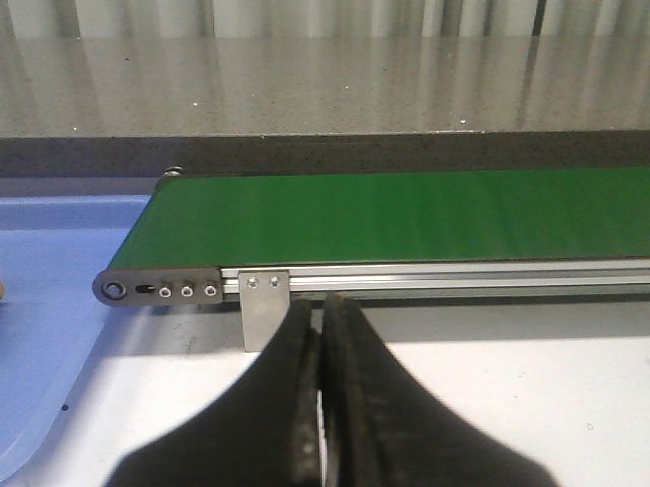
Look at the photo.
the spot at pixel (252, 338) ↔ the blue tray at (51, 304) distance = 17.6 cm.
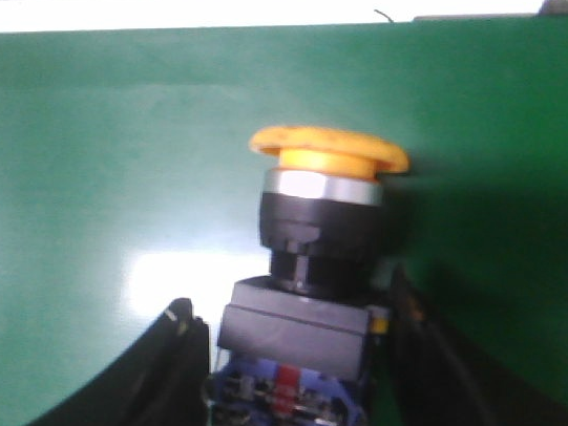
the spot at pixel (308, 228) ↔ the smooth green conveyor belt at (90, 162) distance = 8.4 cm.
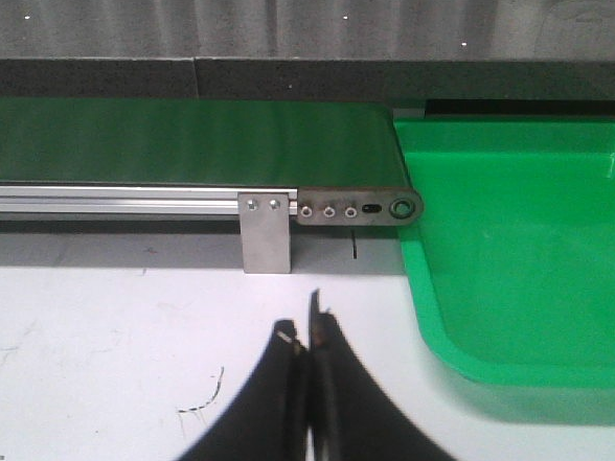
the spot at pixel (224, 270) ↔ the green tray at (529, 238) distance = 23.7 cm.
